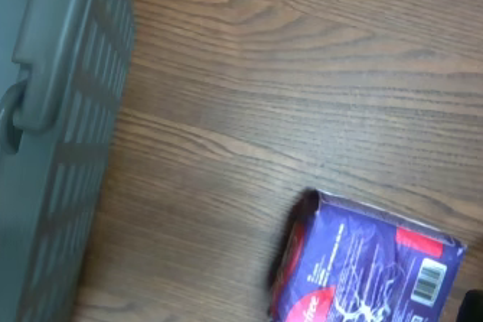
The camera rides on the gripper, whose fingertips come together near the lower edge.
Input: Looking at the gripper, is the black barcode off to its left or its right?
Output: Right
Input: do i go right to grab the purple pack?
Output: Yes
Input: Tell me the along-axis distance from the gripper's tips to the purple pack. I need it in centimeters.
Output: 20.6 centimeters
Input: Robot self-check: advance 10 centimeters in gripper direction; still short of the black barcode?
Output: Yes
